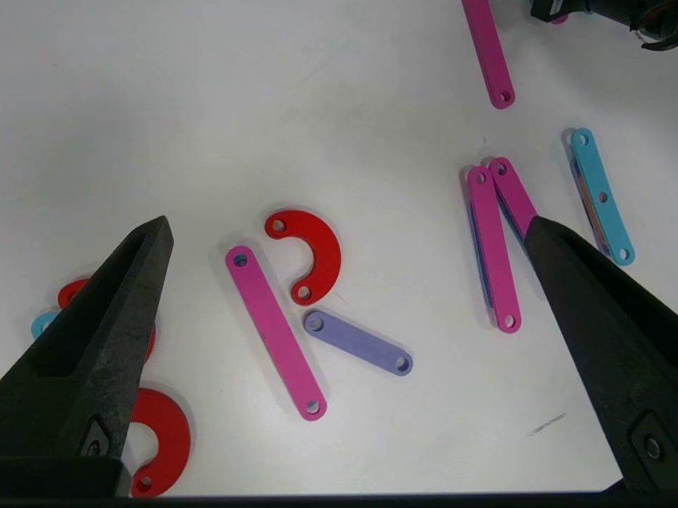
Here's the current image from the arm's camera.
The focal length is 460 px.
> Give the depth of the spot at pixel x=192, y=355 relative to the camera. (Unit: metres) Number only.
0.304
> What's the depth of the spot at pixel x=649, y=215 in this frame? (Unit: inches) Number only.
16.0
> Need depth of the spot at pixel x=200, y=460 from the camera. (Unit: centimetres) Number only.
30.2
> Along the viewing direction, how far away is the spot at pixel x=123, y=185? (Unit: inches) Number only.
11.7
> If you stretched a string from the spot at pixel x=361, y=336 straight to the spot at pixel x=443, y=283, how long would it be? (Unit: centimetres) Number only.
7.7
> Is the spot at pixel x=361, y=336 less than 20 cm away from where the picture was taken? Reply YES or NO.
NO.
